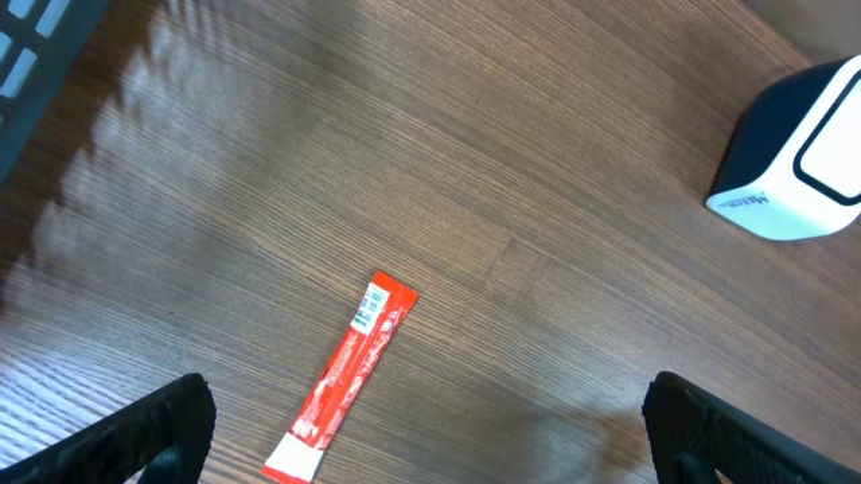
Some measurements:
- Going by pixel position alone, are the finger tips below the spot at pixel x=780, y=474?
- No
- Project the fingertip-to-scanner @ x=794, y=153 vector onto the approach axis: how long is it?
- 23.3 centimetres
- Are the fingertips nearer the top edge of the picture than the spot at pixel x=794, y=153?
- No
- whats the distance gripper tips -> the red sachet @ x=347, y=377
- 22.7 centimetres
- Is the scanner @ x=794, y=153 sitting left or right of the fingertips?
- Right
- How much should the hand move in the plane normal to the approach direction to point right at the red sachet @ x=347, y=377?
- 5.8 centimetres left, then 14.7 centimetres down
